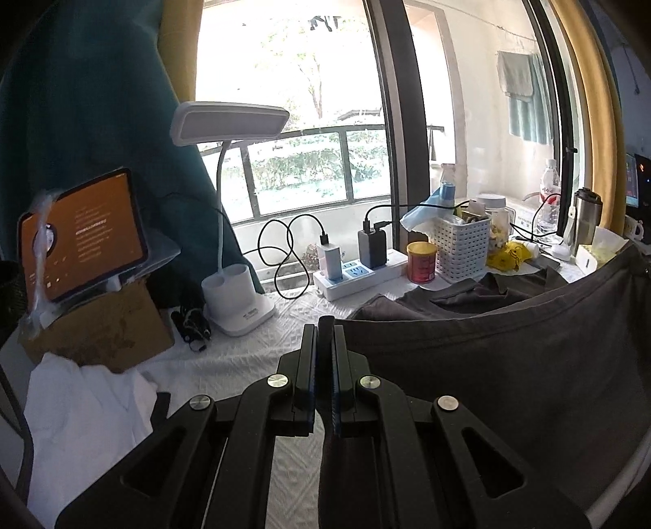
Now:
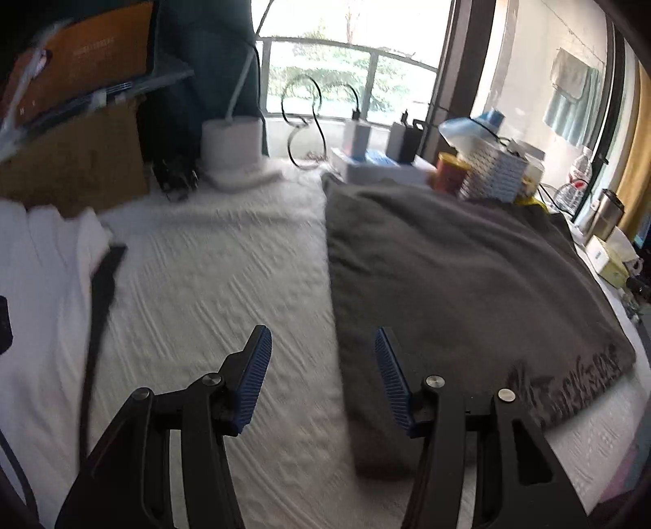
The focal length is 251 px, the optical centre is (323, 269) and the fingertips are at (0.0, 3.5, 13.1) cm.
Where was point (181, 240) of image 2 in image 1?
[210, 386]
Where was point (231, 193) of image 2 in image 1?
[239, 337]
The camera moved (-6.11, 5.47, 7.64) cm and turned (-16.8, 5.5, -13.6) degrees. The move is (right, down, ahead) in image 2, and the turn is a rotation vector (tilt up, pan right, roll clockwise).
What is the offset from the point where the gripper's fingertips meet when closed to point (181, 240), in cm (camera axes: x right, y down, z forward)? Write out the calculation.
Match in image 1: (210, 386)
Lens distortion: too large to triangulate
Estimated depth ≈ 20.6 cm
Right of the camera ≈ -13.3 cm
Down from the camera ≈ -2.7 cm
Offset = (right, down, depth) - fingertips = (-13.3, -2.7, 20.6) - (0.0, 3.5, 13.1) = (-13.3, -6.2, 7.5) cm
Would closing now pinch that exact spot? no
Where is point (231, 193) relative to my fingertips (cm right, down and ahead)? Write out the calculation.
Match in image 1: (239, 337)
Lens distortion: too large to triangulate
Estimated depth ≈ 27.6 cm
Right of the camera ≈ -11.0 cm
Down from the camera ≈ -9.1 cm
Offset = (right, down, depth) - fingertips = (-11.0, -9.1, 27.6) - (0.0, 3.5, 13.1) = (-11.0, -12.6, 14.5) cm
Would closing now pinch that exact spot? no
